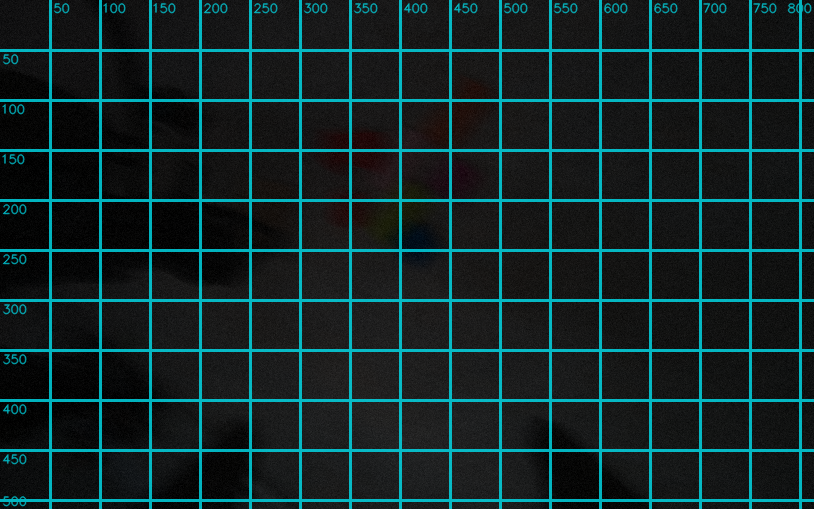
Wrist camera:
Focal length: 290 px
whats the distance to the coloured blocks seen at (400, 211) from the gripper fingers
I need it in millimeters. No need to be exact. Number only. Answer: 210
